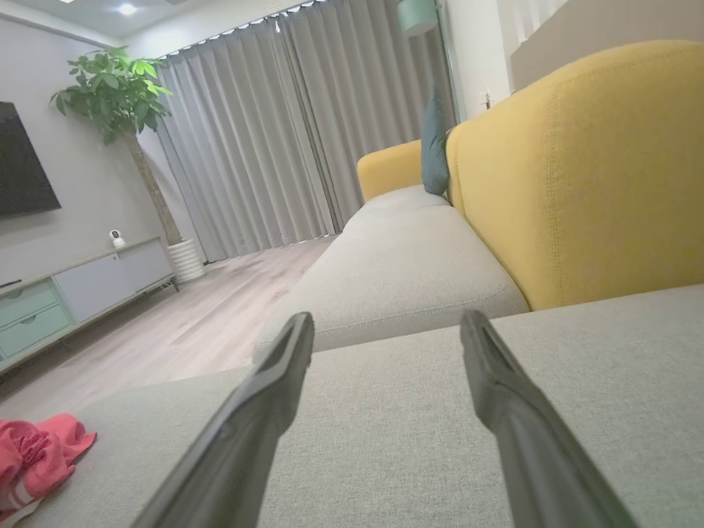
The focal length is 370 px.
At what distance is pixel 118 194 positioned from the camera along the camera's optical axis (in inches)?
131.23

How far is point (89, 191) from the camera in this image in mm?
3058

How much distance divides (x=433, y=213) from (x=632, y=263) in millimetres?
948

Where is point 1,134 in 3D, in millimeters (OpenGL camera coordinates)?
(-2203, 812, -2438)

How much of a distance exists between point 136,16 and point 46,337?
3.006 metres

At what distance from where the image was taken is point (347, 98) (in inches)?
142.72

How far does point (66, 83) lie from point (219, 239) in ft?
5.895

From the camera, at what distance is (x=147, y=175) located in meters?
3.412

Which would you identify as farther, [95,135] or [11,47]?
[95,135]

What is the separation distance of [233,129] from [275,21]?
3.439 feet

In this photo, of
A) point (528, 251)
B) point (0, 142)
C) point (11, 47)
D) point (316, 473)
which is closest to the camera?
point (316, 473)

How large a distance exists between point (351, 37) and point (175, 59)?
1.740m

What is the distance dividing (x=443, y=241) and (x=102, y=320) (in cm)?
298.1

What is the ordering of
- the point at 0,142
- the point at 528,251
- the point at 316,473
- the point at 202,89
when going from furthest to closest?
the point at 202,89 → the point at 0,142 → the point at 528,251 → the point at 316,473

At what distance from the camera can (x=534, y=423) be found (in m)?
0.066

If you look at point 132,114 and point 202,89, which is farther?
point 202,89

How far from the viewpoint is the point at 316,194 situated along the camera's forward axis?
386.6 centimetres

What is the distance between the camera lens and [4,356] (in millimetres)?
1873

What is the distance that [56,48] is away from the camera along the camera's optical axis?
10.136 feet

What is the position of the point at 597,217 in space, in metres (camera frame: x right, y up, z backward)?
(0.357, 0.069, -0.506)

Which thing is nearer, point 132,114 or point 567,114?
point 567,114

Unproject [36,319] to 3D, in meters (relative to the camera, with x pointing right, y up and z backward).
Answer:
(-1.730, -0.309, -2.072)

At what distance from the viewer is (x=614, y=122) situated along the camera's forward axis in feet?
1.555
